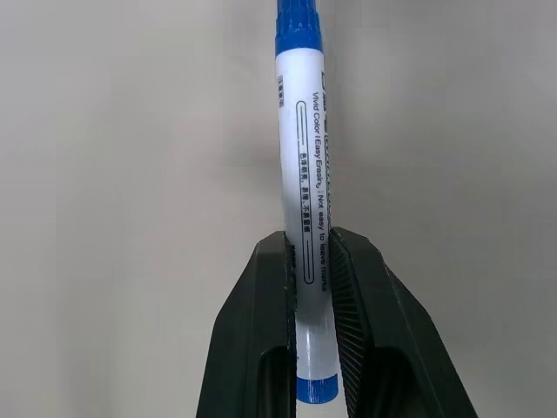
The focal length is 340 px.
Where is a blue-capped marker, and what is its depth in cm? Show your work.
Position in the image: (300, 74)
Opposite edges: (284, 202), (328, 200)
Span in the image = √((328 − 284)² + (202 − 200)²) = 44 px
Actual span ≈ 1.1 cm
Distance from the camera = focal length × actual span ÷ span in the image = 340 × 1.1 ÷ 44 = 8.5 cm
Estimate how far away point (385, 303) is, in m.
0.06
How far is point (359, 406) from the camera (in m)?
0.07
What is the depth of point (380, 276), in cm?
6.9
